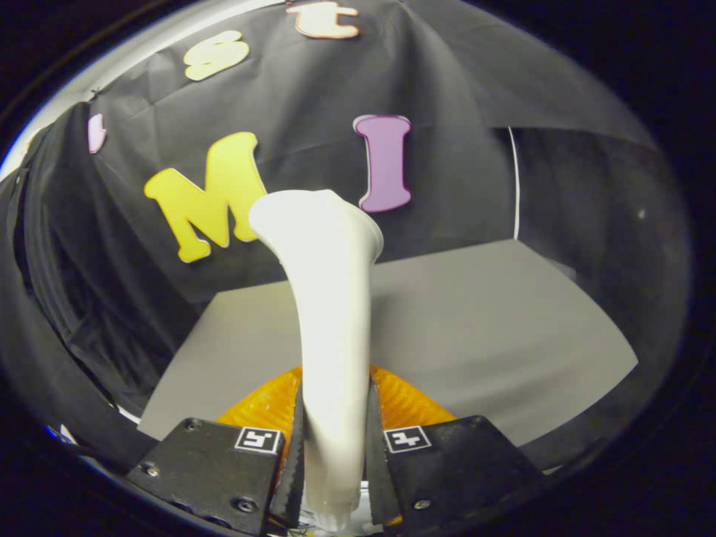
1. Which of the table at x=488, y=328 and the black cloth wall at x=451, y=149 is at the greater distance from the camera?
a) the black cloth wall
b) the table
a)
2. Q: distance between the black cloth wall at x=451, y=149 and the spot at x=531, y=330?
a) 53 centimetres
b) 218 centimetres
c) 108 centimetres
a)
3. camera distance: the spot at x=249, y=106 less than the spot at x=183, y=414?
a) No
b) Yes
a)
4. Which would the camera see as farther away: the spot at x=522, y=216 or the spot at x=531, y=330?
a) the spot at x=522, y=216
b) the spot at x=531, y=330
a)
5. Is the spot at x=524, y=180 more distant from the camera than 70 centimetres?
a) No
b) Yes
a)
6. Range to the spot at x=447, y=319?
a) 8 centimetres
b) 22 centimetres
c) 13 centimetres
b)
7. What is the depth value of the spot at x=525, y=192?
a) 164 centimetres
b) 89 centimetres
c) 303 centimetres
d) 48 centimetres
d)
